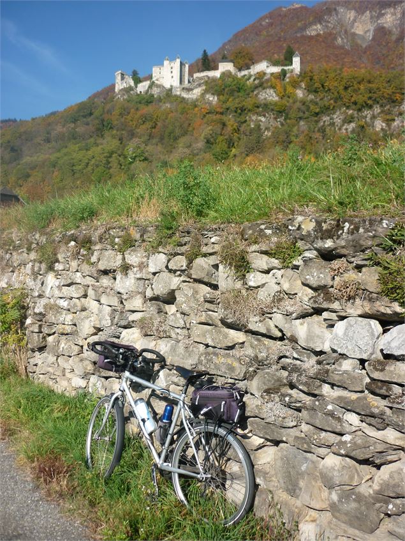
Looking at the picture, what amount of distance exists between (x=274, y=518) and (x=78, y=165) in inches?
508

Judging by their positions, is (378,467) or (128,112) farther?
(128,112)

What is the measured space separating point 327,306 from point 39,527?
2.69 m

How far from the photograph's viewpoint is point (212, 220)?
12.6 ft

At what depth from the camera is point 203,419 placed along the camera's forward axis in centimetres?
313

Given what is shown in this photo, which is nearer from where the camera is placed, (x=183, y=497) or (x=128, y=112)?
(x=183, y=497)

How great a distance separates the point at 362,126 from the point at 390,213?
1146 inches

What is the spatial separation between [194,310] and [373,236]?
1.73m

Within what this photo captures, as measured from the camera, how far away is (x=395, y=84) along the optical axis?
3325cm

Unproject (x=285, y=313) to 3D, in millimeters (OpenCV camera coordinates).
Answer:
(621, 320, 3082)

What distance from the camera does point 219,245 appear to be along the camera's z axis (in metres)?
3.62

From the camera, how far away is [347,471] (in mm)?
2531

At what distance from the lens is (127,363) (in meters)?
3.70

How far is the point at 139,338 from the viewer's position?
4.29 metres

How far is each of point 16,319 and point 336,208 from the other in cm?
502

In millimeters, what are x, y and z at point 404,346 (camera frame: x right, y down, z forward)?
(1200, 452, 2449)

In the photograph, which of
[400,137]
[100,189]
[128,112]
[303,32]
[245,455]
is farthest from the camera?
[303,32]

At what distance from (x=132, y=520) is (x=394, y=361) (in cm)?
212

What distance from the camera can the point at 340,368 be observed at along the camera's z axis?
2.70 meters

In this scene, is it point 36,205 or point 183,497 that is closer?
point 183,497

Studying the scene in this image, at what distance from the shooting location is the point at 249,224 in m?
3.44

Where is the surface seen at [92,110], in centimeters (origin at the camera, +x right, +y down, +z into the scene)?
(-1368, -1996, 5128)

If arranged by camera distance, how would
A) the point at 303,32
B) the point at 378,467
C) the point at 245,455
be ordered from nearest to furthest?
the point at 378,467 → the point at 245,455 → the point at 303,32
